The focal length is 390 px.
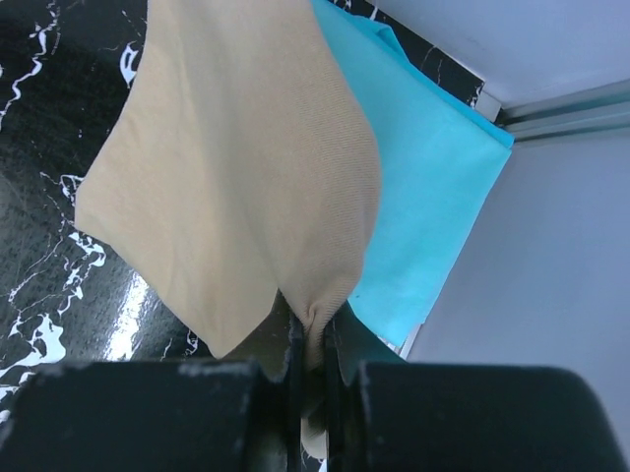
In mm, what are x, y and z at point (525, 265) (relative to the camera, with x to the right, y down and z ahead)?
(177, 21, 329)

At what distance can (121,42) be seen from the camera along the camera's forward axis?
0.276 m

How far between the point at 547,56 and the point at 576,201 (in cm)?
11.6

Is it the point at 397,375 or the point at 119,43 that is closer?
the point at 397,375

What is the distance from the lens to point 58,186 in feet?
0.911

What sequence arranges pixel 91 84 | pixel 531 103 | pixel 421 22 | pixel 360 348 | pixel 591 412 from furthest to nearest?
pixel 531 103 > pixel 421 22 > pixel 91 84 > pixel 360 348 > pixel 591 412

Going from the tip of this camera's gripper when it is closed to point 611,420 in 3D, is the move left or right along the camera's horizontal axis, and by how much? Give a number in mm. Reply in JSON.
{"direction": "right", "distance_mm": 26}

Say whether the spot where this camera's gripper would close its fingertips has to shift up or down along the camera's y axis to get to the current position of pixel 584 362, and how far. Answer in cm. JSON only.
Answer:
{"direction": "down", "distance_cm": 6.3}

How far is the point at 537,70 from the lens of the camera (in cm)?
31.7

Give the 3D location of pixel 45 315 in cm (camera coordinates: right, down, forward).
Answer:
(-20.5, 5.6, 28.6)

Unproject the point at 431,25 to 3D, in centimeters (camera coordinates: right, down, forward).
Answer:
(9.4, -18.0, 31.9)

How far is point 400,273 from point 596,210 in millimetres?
154

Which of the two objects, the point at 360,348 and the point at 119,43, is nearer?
the point at 360,348

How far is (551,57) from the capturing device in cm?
29.6

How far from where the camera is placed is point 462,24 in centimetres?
30.1

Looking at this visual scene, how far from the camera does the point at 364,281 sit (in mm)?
319

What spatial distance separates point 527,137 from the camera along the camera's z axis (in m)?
0.373

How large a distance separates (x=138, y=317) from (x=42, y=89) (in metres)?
0.178

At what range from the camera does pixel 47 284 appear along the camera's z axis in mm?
284

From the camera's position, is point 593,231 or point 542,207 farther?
point 542,207

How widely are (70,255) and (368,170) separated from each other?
26.4 cm

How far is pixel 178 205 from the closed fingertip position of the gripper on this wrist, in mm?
100

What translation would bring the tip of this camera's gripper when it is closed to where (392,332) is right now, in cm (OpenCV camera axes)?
(6.5, 6.0, 18.2)

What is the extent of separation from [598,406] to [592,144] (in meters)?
0.357

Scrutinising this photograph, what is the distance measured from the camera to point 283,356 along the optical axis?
7.9cm

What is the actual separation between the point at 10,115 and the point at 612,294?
16.89 inches

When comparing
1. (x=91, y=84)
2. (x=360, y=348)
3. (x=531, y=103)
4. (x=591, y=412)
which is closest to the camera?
(x=591, y=412)
